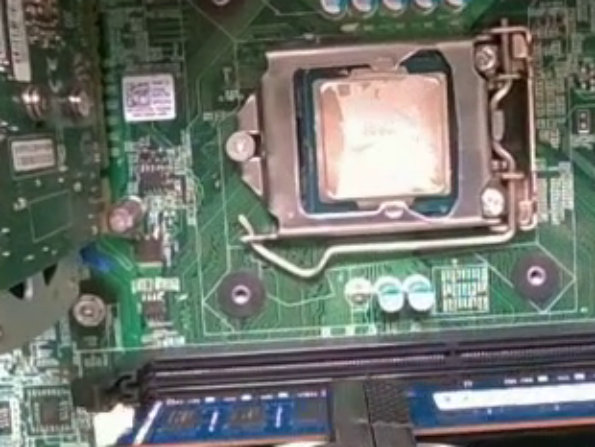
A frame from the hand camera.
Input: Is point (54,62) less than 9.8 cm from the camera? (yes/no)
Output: No
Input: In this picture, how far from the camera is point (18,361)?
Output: Approximately 19.8 cm
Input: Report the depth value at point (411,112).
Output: Approximately 18.3 cm
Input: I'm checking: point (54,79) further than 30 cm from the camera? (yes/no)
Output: No
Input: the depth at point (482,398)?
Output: Approximately 18.0 cm
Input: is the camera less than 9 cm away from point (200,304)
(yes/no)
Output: No
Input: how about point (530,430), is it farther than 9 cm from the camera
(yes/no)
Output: Yes
